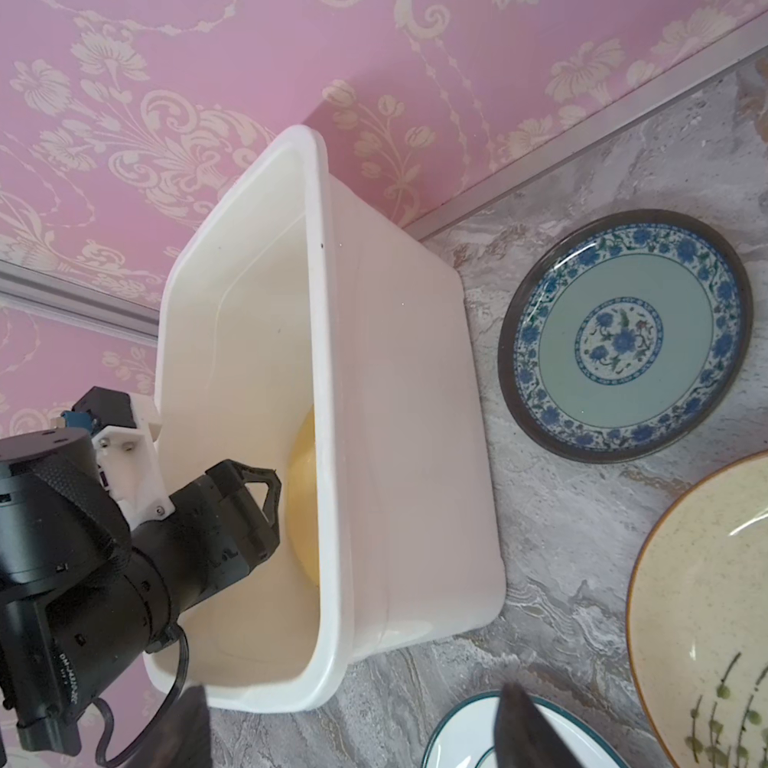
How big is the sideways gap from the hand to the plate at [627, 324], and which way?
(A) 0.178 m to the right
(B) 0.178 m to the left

A

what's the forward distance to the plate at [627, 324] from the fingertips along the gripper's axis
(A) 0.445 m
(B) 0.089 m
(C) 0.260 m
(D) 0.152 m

C

